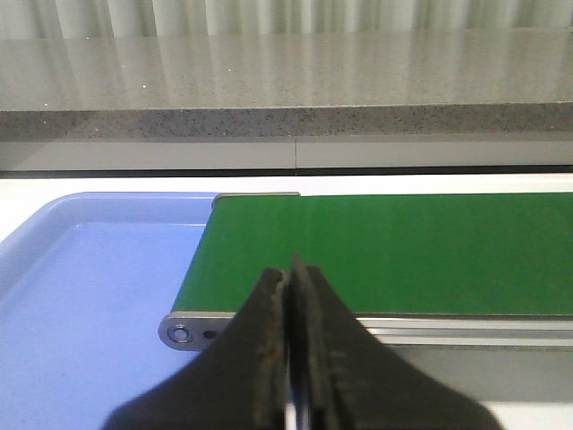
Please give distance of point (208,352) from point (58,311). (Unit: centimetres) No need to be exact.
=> 35 centimetres
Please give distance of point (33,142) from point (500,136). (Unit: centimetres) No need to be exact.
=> 61 centimetres
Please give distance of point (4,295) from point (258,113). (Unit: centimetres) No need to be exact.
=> 33 centimetres
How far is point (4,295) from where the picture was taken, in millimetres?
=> 386 millimetres
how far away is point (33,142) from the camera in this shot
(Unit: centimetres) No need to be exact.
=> 59 centimetres
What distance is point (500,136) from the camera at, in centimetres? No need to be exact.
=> 55 centimetres
